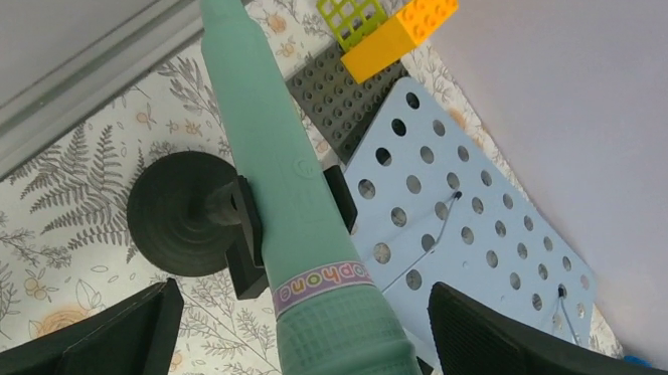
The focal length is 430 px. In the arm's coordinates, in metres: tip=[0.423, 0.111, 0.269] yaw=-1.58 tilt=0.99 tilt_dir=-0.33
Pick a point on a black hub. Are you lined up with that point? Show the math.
Black hub: at (182, 241)
Spot straight below the gripper: (301, 286)
Offset right in the image ≈ 0.001 m
Offset up in the image ≈ 0.019 m
Image right, in the arm's axes = (cos(yaw), sin(yaw)) = (cos(-1.58), sin(-1.58)) = (-0.009, -1.000)
Image up, in the arm's axes = (-sin(yaw), cos(yaw)) = (1.000, -0.009)
Move = offset right * image right + offset up * image up = 0.001 * (-0.009, -1.000) + 0.019 * (1.000, -0.009) = (0.019, -0.001) m
Target = tip + move = (0.423, 0.111) + (0.019, -0.001) = (0.442, 0.110) m
Distance to move = sqrt(0.019^2 + (-0.001)^2) = 0.019 m
Lined up (within 0.02 m)? 0.019 < 0.02, so yes
